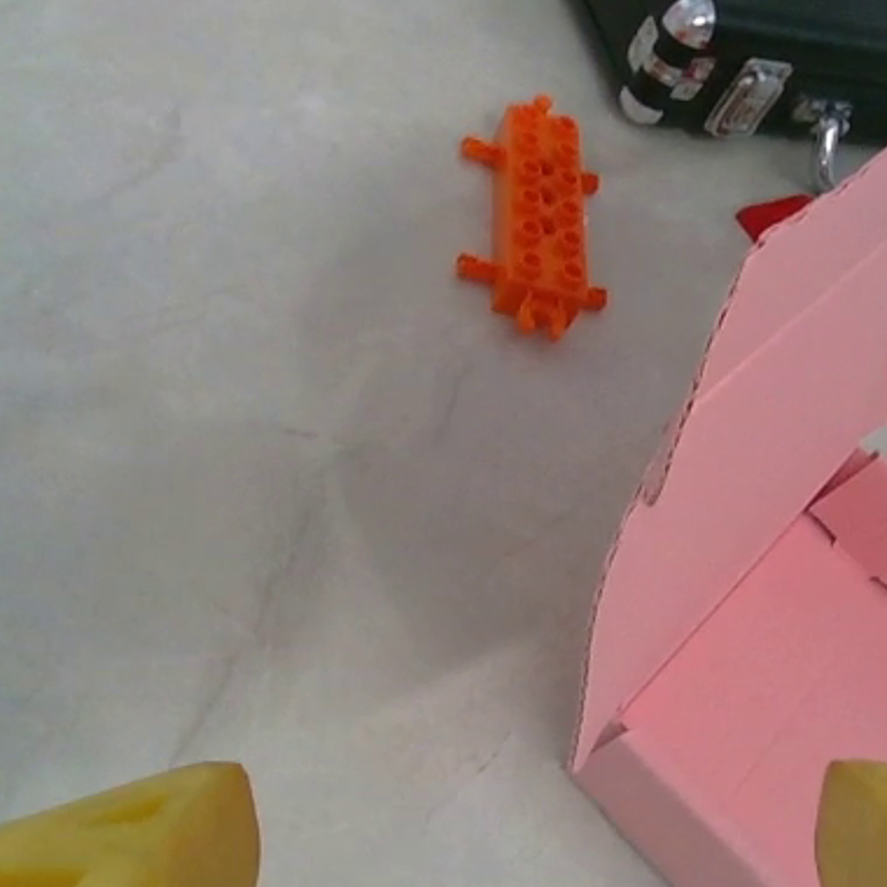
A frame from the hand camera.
the paper box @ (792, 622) camera depth:
13 inches.
fingertip-to-orange toy brick distance:
10 inches.
the paper box lateral displacement from the jaws:
Right by 4 inches.
